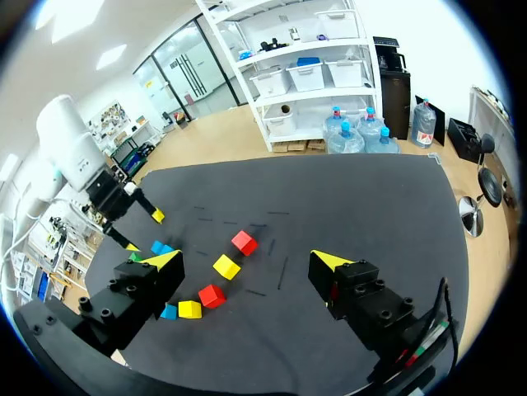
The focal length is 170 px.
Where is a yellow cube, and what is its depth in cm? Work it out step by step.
Position in the image: (227, 268)
Opposite edges: (217, 259), (235, 275)
Size in the image = √((235 − 217)² + (275 − 259)²) = 24 px
Physical size ≈ 4.0 cm
Distance from the camera = focal length × physical size ÷ size in the image = 170 × 4.0 ÷ 24 = 28.3 cm
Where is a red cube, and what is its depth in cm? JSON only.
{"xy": [211, 296], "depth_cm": 24.0}
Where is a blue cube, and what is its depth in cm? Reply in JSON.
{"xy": [170, 311], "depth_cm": 25.3}
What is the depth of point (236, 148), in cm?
217.1
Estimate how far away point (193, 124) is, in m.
3.872
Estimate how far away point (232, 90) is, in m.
3.273
